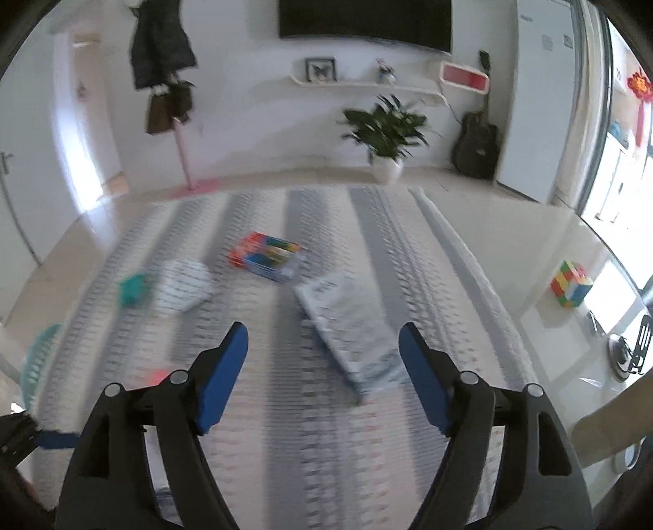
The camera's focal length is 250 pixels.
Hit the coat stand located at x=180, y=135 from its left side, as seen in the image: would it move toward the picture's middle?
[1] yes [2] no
1
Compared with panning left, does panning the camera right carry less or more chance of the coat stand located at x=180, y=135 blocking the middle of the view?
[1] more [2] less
2
